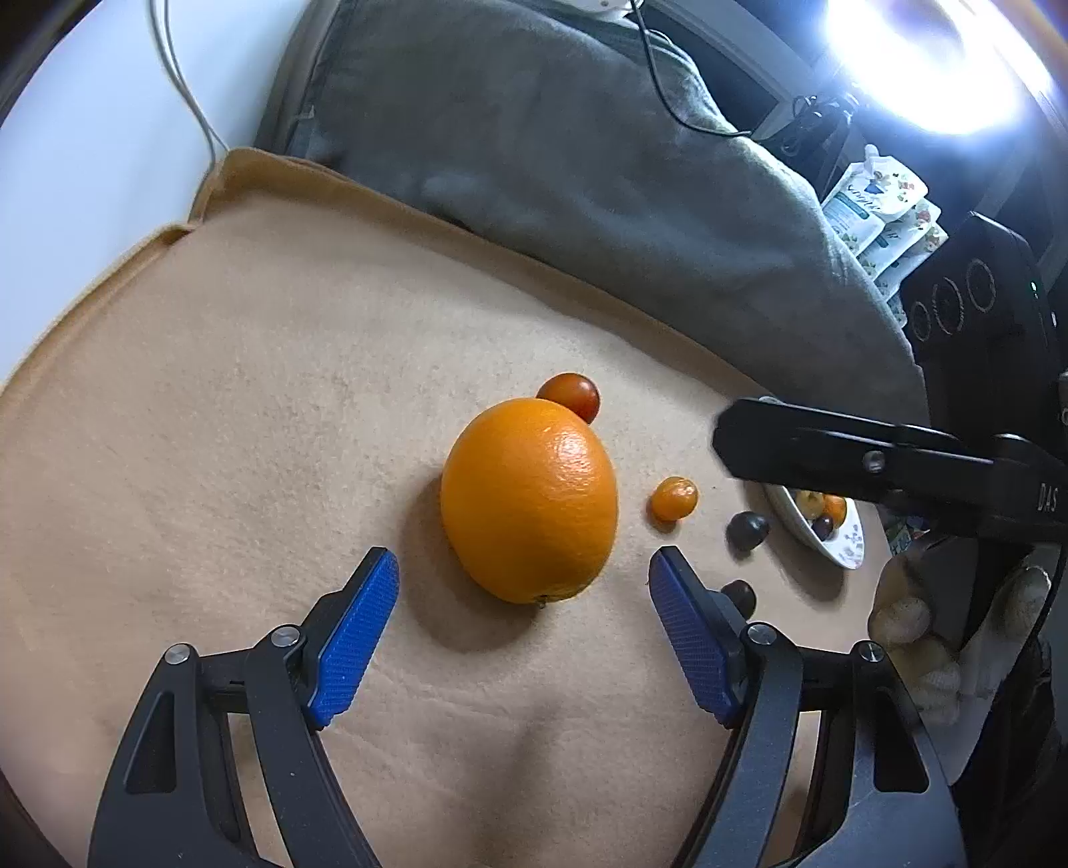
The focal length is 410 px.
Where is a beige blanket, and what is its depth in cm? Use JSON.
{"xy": [250, 408], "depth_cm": 13.4}
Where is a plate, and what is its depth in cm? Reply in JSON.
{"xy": [843, 547], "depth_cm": 27.8}
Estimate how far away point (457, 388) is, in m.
0.195
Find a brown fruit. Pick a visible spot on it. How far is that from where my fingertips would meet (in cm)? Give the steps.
Where the fingertips would meet: pixel (525, 550), depth ≈ 13.1 cm
Brown fruit: pixel (573, 390), depth ≈ 19.9 cm
Forward = object depth - fingertip depth = 19.9 - 13.1 = 6.8 cm
Right of the fingertips ≈ 2.3 cm
Down from the fingertips ≈ -6.1 cm
Total distance = √(forward² + right² + down²) = √(6.8² + 2.3² + (-6.1)²) = 9.4 cm
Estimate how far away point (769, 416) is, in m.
0.079
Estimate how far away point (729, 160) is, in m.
0.214
